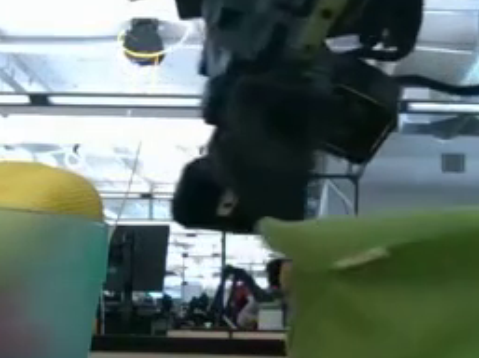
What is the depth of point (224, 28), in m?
0.335
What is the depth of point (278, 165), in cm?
29.4
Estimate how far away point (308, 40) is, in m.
0.285
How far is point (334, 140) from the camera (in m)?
0.368
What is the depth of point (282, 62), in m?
0.302
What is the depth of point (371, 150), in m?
0.372
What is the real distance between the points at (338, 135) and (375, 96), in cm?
3.5
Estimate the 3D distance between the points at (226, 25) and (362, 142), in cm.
10.2
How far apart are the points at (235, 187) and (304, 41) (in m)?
0.077
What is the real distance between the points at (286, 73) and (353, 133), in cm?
7.7
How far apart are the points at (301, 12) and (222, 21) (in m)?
0.068
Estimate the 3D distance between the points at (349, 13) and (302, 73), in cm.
3.5
